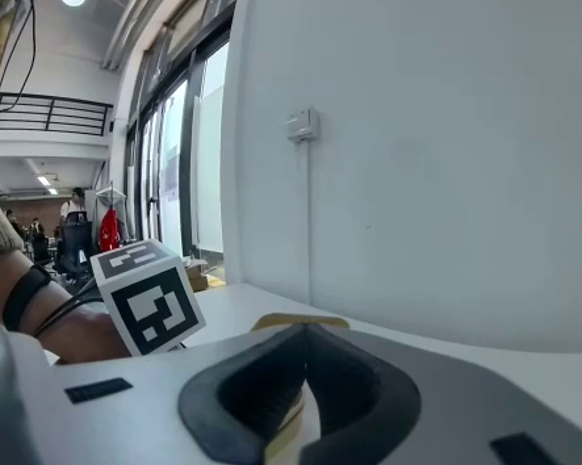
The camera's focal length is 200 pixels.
The distance between the lens and the spot at pixel (147, 162) is 2.18 m.
The distance between the lens and the spot at pixel (430, 142) is 0.35 m.
The distance between the lens and the spot at pixel (235, 53) is 0.67 m.
